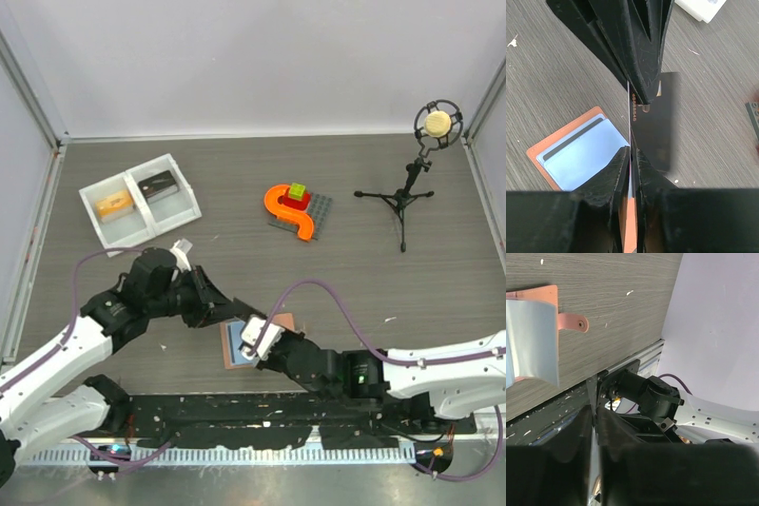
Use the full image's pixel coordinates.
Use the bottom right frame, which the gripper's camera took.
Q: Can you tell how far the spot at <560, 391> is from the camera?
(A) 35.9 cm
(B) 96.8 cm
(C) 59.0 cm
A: A
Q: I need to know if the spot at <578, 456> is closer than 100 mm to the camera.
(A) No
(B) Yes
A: B
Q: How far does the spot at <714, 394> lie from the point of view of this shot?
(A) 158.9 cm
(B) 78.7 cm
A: B
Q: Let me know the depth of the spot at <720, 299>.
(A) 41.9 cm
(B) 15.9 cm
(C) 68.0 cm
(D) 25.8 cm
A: C
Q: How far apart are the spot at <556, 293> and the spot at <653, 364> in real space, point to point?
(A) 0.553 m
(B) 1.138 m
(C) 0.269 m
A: A
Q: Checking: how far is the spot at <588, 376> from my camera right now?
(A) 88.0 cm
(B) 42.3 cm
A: B
